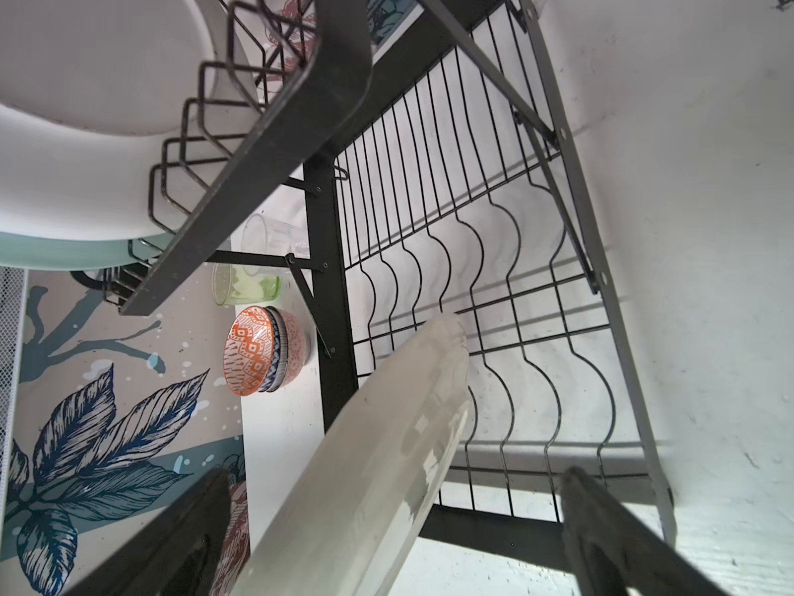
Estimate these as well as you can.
Query: If someone looks at a mirrored copy of this photo, which side, left or right, should they search for the white plate near <58, 88>? Return JSON.
Result: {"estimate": "right"}
Query: Ignoring the half of the frame that the part of the white plate near <58, 88> is in, which half remains to look at, right or left? Return JSON.
Result: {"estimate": "right"}
